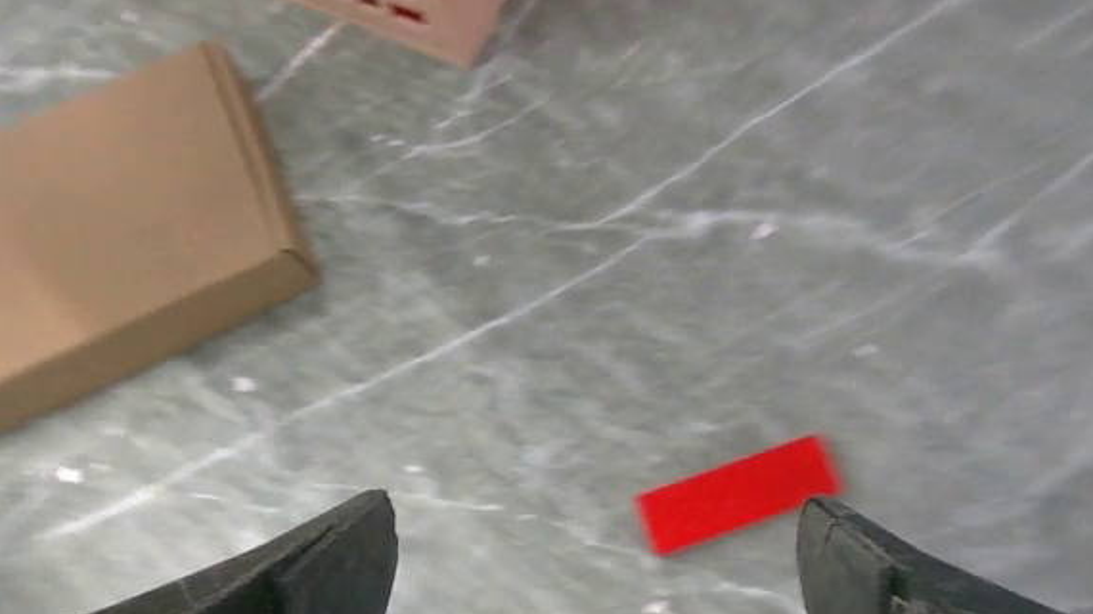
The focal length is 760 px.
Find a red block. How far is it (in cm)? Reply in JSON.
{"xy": [684, 513], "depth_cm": 32.9}
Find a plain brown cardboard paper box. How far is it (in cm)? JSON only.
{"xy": [148, 232], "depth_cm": 35.4}
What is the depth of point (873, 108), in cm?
38.2
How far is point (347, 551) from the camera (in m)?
0.12
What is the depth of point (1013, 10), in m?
0.39
